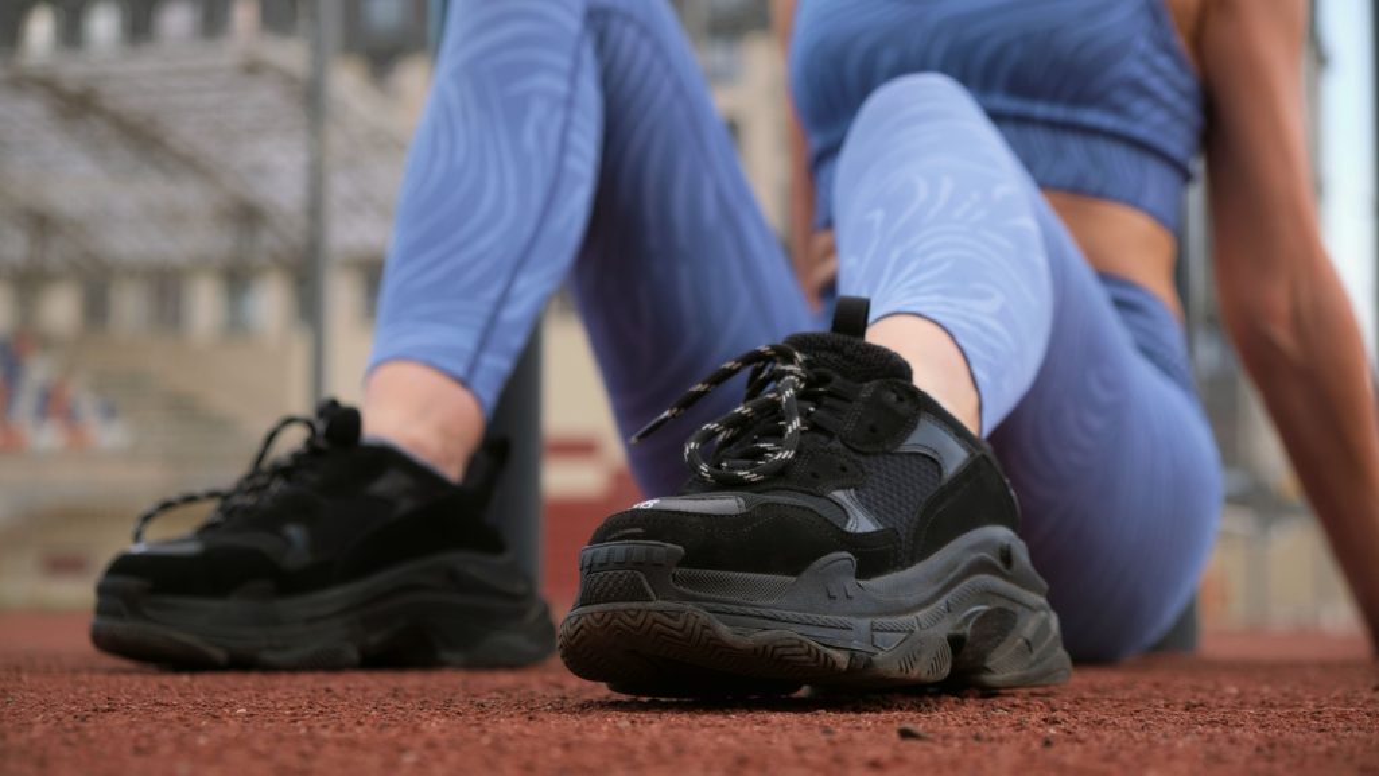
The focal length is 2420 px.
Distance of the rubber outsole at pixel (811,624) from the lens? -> 4.0 ft.
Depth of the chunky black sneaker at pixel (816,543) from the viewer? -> 4.1 ft.
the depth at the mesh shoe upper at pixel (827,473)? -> 4.2 ft.
